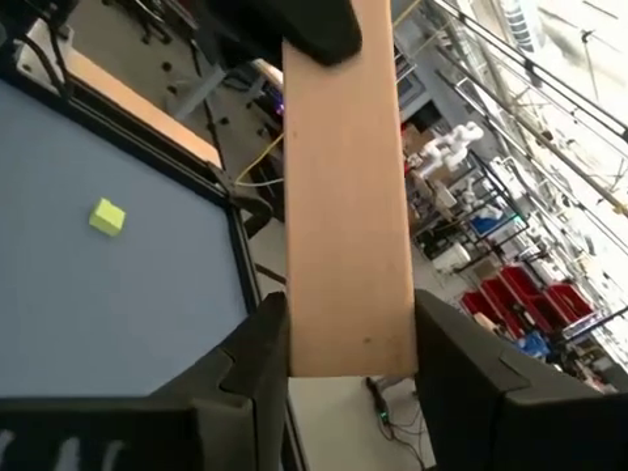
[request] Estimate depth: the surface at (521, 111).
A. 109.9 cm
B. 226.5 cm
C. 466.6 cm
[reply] C. 466.6 cm
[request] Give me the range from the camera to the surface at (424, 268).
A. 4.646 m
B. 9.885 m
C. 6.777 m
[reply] A. 4.646 m
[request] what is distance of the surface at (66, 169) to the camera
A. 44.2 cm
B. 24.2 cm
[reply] A. 44.2 cm
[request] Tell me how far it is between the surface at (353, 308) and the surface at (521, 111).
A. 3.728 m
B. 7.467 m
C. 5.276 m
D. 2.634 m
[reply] C. 5.276 m
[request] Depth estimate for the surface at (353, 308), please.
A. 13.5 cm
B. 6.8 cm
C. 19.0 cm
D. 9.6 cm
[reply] D. 9.6 cm
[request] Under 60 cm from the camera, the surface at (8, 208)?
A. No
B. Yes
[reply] B. Yes
